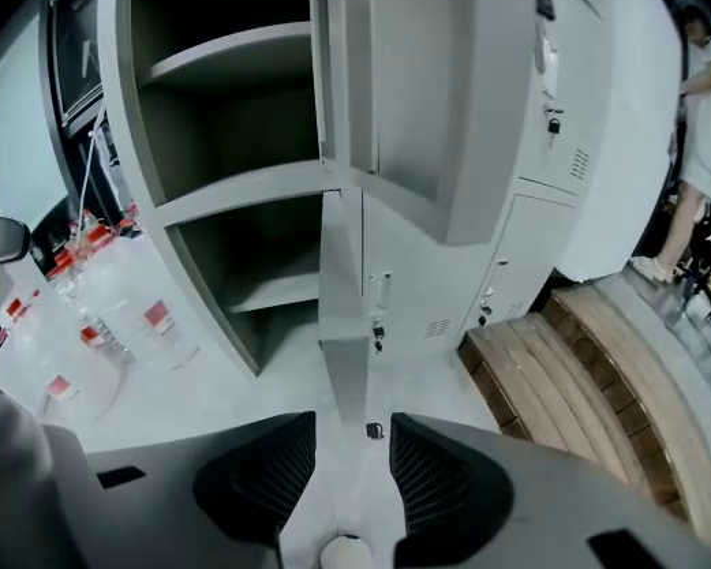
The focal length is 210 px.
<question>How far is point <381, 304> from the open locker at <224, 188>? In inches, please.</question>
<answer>12.7</answer>
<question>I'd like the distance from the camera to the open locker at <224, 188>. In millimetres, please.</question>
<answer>234</answer>
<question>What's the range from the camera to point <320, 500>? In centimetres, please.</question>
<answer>29.1</answer>
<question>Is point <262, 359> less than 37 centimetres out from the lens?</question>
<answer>No.</answer>
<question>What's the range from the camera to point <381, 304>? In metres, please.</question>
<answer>0.403</answer>
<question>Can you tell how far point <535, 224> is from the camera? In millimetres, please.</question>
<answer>360</answer>
